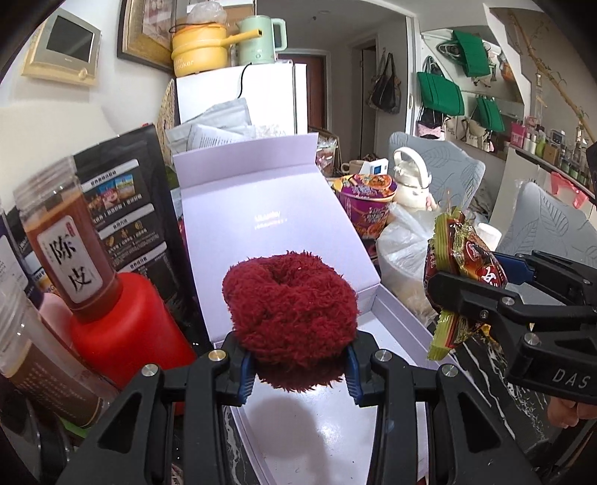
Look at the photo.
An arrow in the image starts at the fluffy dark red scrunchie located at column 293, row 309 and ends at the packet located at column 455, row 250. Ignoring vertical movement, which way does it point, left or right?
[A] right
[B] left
A
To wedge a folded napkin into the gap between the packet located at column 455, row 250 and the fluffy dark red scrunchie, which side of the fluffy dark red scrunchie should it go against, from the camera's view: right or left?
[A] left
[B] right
B
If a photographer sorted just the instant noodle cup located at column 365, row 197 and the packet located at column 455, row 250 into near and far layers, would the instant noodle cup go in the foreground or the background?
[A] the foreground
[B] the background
B
